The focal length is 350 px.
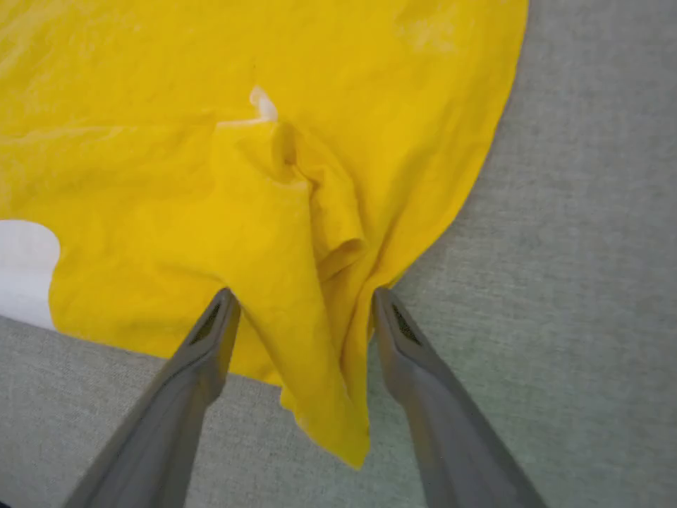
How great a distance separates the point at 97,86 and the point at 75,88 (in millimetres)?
13

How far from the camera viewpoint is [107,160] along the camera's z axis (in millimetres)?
131

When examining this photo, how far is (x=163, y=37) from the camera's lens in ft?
0.492

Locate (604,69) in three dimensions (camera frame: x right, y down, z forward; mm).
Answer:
(96, -67, 131)

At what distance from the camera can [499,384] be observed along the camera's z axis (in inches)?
4.42

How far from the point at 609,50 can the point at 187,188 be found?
16.7 cm

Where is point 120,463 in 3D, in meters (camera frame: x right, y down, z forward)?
(-0.036, 0.035, 0.054)

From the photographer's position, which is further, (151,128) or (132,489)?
(151,128)

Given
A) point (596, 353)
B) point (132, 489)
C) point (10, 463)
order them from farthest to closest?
point (10, 463) > point (596, 353) > point (132, 489)

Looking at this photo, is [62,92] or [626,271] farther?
[62,92]

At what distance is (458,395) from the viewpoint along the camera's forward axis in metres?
0.072

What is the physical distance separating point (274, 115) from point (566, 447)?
5.75 inches

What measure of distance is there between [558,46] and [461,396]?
13.7 centimetres

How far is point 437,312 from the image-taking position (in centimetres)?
11.8

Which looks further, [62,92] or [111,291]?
[62,92]

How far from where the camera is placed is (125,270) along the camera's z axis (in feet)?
0.419

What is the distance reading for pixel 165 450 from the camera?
0.192ft

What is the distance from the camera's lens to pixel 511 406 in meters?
0.111

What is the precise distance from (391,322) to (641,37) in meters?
0.146

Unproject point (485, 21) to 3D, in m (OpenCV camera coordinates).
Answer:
(0.052, -0.083, 0.127)

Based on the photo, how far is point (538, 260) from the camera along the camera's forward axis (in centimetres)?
11.8

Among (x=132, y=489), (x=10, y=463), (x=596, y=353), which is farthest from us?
(x=10, y=463)

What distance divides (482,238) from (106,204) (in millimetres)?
144
